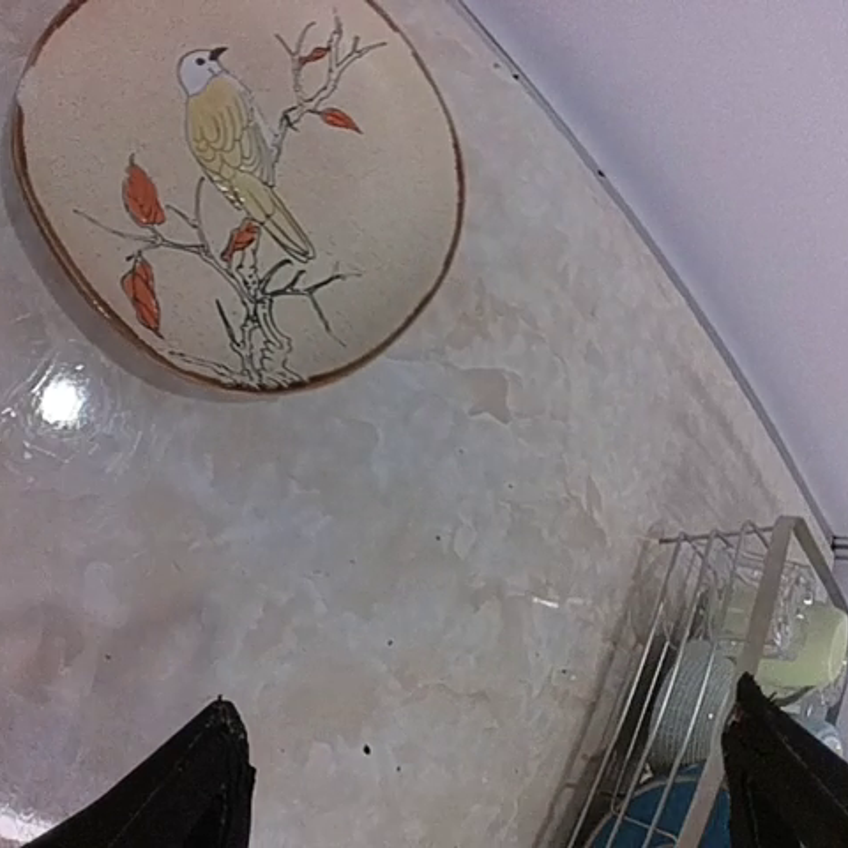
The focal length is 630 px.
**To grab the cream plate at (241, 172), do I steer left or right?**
Left.

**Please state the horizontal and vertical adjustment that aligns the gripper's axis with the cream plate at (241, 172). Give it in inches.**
3.7in to the left; 3.1in up.

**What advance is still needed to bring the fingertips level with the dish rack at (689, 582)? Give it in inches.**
12.6in.

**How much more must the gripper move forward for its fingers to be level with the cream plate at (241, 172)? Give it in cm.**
18.5cm.

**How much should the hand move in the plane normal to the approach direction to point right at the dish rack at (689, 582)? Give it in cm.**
17.8cm to the right; 24.7cm down.

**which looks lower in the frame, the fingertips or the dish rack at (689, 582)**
The fingertips.

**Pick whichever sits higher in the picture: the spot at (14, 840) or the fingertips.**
The fingertips.

